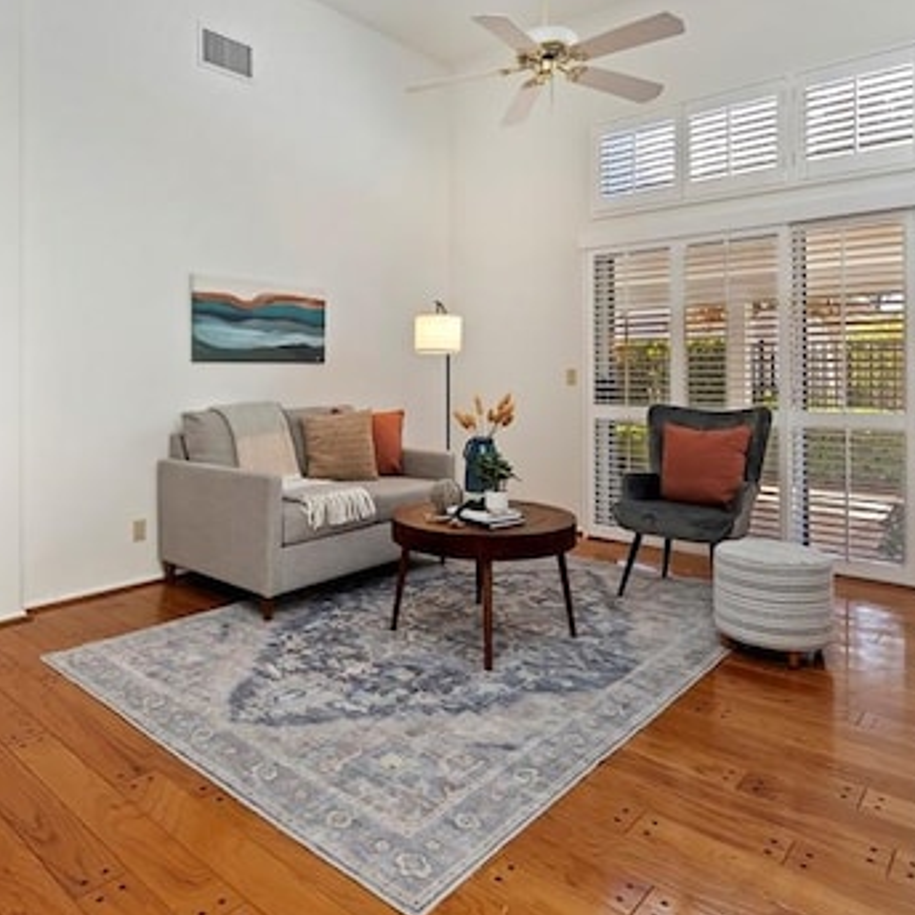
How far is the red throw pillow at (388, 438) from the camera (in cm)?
456.6
